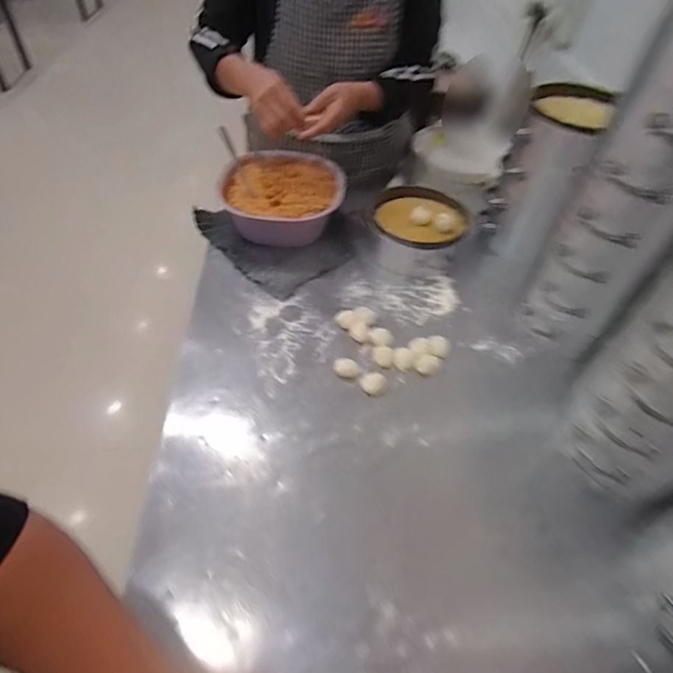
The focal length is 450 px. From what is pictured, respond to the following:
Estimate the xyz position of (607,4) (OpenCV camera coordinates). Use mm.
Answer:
(616, -757, 1018)

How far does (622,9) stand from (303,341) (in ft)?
3.525

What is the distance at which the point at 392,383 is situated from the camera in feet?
2.182

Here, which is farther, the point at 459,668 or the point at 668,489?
the point at 668,489

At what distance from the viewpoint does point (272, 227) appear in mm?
839

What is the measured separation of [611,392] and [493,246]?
0.437 m

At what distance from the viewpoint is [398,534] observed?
53.9cm

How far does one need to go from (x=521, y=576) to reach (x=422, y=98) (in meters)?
1.124

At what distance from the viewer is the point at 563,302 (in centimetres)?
67.9

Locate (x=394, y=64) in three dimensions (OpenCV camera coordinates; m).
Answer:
(0.121, -0.569, 0.934)

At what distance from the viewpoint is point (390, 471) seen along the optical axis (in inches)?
23.14

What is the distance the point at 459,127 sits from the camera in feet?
3.900

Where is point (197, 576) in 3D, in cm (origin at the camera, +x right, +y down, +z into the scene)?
(-15.2, 26.2, 48.9)

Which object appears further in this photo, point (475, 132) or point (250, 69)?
point (475, 132)

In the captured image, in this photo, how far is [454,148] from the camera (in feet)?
3.870

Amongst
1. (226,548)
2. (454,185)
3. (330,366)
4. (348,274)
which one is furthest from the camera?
(454,185)

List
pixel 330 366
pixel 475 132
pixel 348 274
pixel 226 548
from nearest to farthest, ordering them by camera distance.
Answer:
pixel 226 548 → pixel 330 366 → pixel 348 274 → pixel 475 132

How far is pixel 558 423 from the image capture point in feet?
2.101

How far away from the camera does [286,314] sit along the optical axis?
0.752m

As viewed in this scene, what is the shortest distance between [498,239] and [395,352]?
1.240 ft

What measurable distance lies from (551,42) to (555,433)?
0.998 meters

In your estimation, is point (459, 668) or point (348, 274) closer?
point (459, 668)

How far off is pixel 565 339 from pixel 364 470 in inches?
15.21
